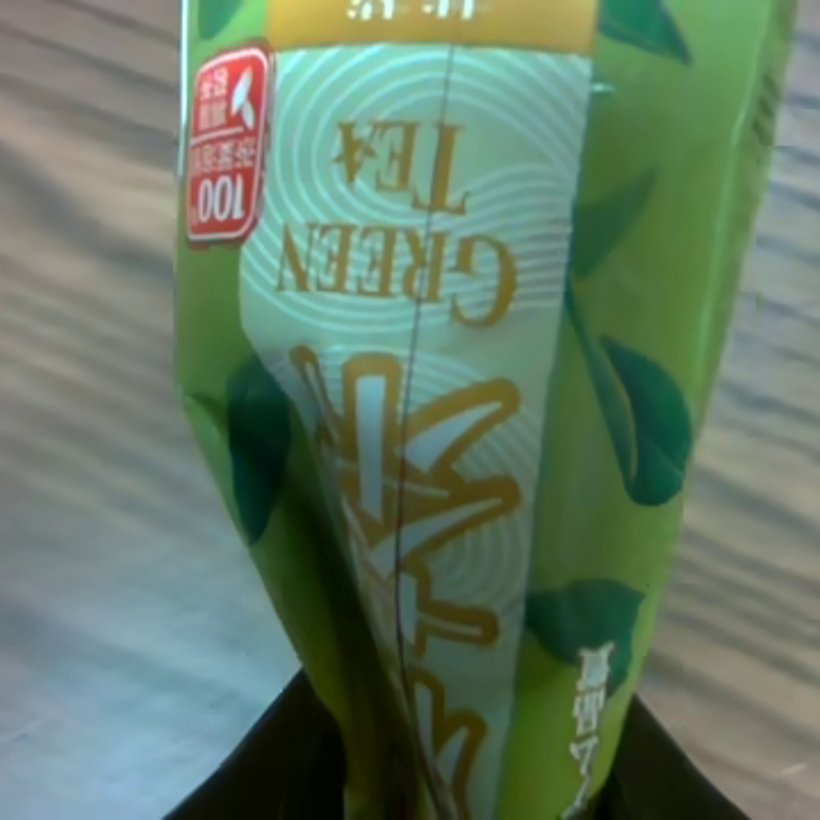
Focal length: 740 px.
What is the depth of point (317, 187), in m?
0.061
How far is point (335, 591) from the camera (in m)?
0.067
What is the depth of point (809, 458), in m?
0.117
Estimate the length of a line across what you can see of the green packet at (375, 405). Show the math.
Actual size ≈ 4.7 cm
Edge pixels: (184, 403), (701, 411)
Size in the image = √((701 − 184)² + (411 − 403)²) = 517 px
